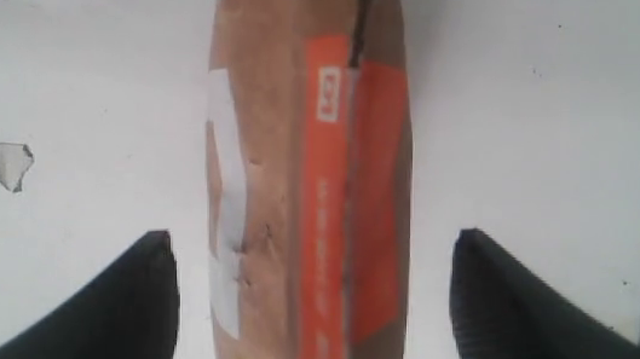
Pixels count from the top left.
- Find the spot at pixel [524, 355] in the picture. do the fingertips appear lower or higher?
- In the picture, the fingertips appear higher than the spot at pixel [524, 355].
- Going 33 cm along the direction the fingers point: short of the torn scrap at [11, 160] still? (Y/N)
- N.
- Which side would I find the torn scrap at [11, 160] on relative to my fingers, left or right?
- With the gripper as reference, the torn scrap at [11, 160] sits to the left.
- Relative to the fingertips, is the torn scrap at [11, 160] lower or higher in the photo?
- In the photo, the torn scrap at [11, 160] appears higher than the fingertips.
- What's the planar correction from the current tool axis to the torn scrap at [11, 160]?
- To center the torn scrap at [11, 160] on the tool axis, the gripper moves 13.3 cm to the left and 4.1 cm down.
